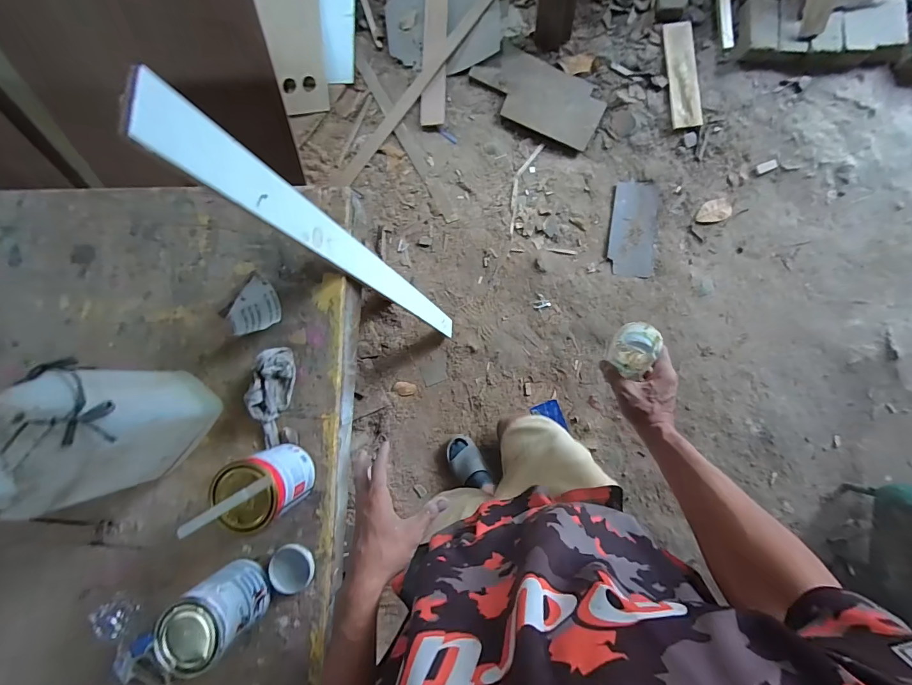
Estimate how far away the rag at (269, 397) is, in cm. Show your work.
Opposite edges: (277, 347), (265, 448)
Real span ≈ 18.3 cm
Apparent span = √((277 − 265)² + (448 − 347)²) = 102 px
Focal length ≈ 390 px
Depth = focal length × real span ÷ apparent span = 390 × 18.3 ÷ 102 = 70.0 cm
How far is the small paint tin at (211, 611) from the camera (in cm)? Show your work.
Opposite edges: (159, 666), (261, 565)
Real span ≈ 23.1 cm
Apparent span = √((261 − 159)² + (666 − 565)²) = 144 px
Depth = focal length × real span ÷ apparent span = 390 × 23.1 ÷ 144 = 62.6 cm
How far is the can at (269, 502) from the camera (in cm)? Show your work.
Opposite edges: (219, 520), (312, 458)
Real span ≈ 18.4 cm
Apparent span = √((312 − 219)² + (520 − 458)²) = 112 px
Depth = focal length × real span ÷ apparent span = 390 × 18.4 ÷ 112 = 64.1 cm
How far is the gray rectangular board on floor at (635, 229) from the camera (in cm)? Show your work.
Opposite edges: (636, 181), (628, 277)
Real span ≈ 37.6 cm
Apparent span = √((636 − 628)² + (277 − 181)²) = 96 px
Depth = focal length × real span ÷ apparent span = 390 × 37.6 ÷ 96 = 152.8 cm
